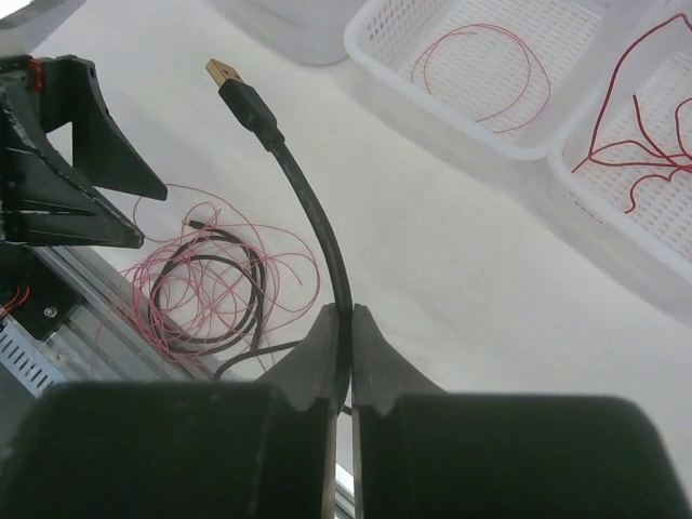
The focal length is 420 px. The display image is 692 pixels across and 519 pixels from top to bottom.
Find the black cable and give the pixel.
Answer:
(320, 233)

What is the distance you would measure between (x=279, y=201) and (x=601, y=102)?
0.377 metres

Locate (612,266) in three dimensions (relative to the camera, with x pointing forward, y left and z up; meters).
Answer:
(0.491, -0.312, -0.002)

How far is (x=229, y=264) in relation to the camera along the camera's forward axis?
1.682ft

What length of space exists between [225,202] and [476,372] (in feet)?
1.208

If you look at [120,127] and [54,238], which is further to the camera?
[120,127]

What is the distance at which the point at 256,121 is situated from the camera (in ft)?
0.459

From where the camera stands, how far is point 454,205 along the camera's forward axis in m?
0.522

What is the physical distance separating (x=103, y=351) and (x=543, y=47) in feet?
2.262

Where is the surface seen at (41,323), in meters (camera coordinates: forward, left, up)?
(0.503, 0.368, -0.071)

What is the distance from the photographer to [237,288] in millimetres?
511

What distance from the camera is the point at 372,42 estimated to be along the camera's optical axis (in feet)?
1.657

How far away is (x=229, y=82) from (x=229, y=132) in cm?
45.6

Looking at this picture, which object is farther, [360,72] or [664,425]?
[360,72]

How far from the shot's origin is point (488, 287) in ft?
1.622

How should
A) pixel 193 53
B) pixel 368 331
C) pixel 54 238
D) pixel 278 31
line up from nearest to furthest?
1. pixel 368 331
2. pixel 54 238
3. pixel 278 31
4. pixel 193 53

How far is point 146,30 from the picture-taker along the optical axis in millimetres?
619

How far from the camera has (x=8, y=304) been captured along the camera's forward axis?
0.508 meters
